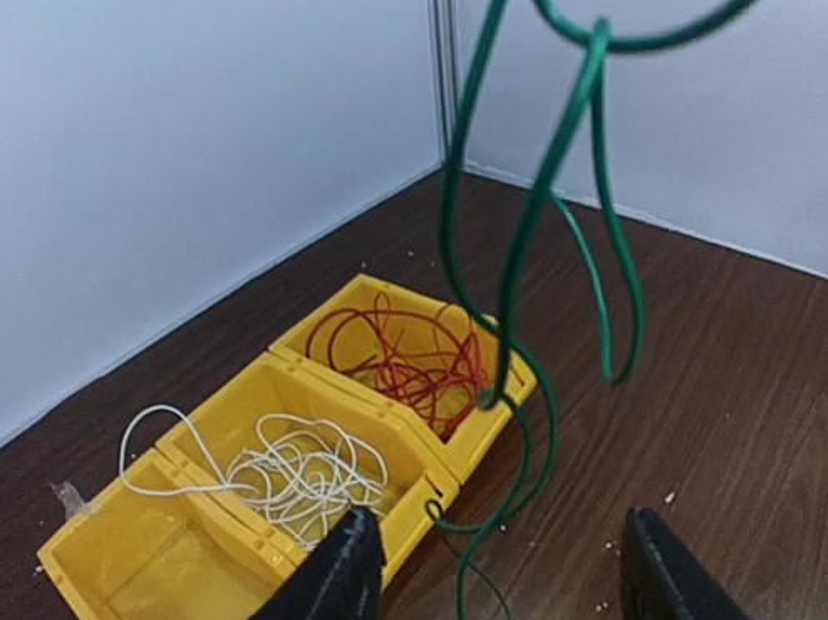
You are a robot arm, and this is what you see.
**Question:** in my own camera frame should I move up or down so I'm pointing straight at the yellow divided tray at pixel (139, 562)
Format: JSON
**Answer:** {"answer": "down"}

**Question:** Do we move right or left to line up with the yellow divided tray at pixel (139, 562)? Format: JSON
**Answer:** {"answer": "left"}

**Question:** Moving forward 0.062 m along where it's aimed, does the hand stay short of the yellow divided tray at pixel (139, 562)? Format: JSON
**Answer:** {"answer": true}

